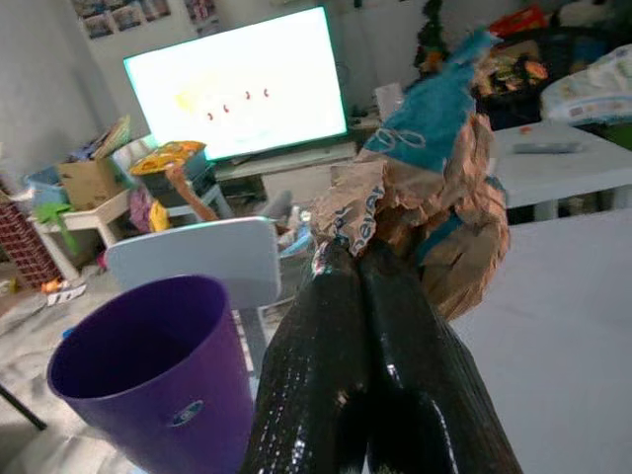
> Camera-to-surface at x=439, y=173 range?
10.9 centimeters
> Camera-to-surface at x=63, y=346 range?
62.3 centimeters
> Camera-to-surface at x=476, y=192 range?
11.6 centimeters
